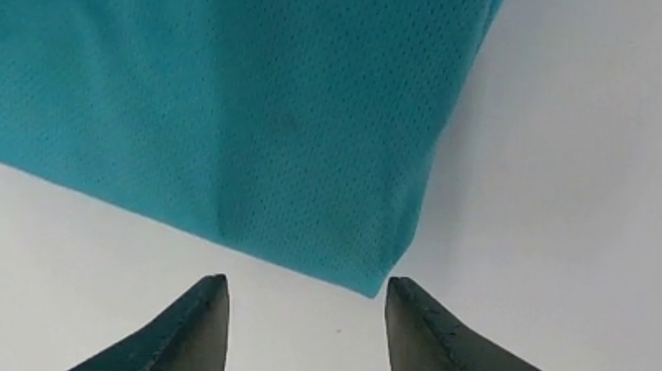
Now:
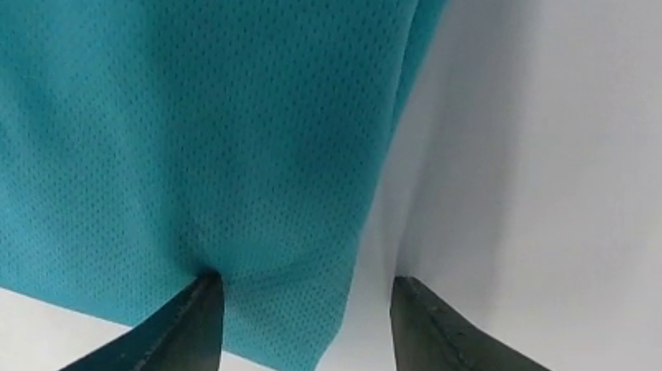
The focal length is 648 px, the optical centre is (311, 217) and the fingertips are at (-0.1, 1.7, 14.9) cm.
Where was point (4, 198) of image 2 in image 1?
[100, 89]
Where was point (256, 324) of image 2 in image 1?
[323, 239]
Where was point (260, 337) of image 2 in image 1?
[325, 252]
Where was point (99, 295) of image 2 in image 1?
[174, 200]
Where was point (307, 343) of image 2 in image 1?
[377, 257]
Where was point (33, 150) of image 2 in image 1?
[136, 40]
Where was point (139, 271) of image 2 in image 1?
[212, 176]
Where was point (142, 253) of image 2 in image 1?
[217, 156]
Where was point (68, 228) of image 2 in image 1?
[162, 122]
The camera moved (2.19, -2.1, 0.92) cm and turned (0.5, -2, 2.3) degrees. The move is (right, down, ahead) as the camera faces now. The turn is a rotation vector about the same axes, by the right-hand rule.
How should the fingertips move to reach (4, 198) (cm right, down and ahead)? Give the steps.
In image 1: (100, 89)
Lens distortion: small
Without the rotation = (100, 89) rotated by (-0.5, 2, -2.3) degrees = (120, 104)
Disparity in x = 120 - 4 = 116 px
Pixels from centre = 120 - 311 = -191 px
Depth = (focal length · move right - pixels from centre · move ahead) / disparity = (648 · 2.19 - (-191) · 0.92) / 116 = (1419.12 - (-175.72)) / 116 = 1594.84 / 116 = 13.7 cm
Right of the camera = (x - centre x) · depth / focal length = (4 - 311) · 13.7 / 648 = -6.5 cm
Down from the camera = (y - centre y) · depth / focal length = (198 - 217) · 13.7 / 648 = -0.4 cm
From the fingertips = (right, down, depth) - fingertips = (-6.5, -0.4, 13.7) - (-0.1, 1.7, 14.9) = (-6.4, -2.1, -1.2) cm
Between the fingers? no
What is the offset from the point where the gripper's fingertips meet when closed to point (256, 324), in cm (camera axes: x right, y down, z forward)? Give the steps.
In image 1: (323, 239)
Lens distortion: small
Without the rotation = (323, 239) rotated by (-0.5, 2, -2.3) degrees = (347, 244)
Disparity in x = 347 - 256 = 91 px
Pixels from centre = 347 - 311 = 36 px
Depth = (focal length · move right - pixels from centre · move ahead) / disparity = (648 · 2.19 - 36 · 0.92) / 91 = (1419.12 - 33.12) / 91 = 1386 / 91 = 15.2 cm
Right of the camera = (x - centre x) · depth / focal length = (256 - 311) · 15.2 / 648 = -1.3 cm
Down from the camera = (y - centre y) · depth / focal length = (324 - 217) · 15.2 / 648 = 2.5 cm
From the fingertips = (right, down, depth) - fingertips = (-1.3, 2.5, 15.2) - (-0.1, 1.7, 14.9) = (-1.2, 0.8, 0.3) cm
Between the fingers? yes
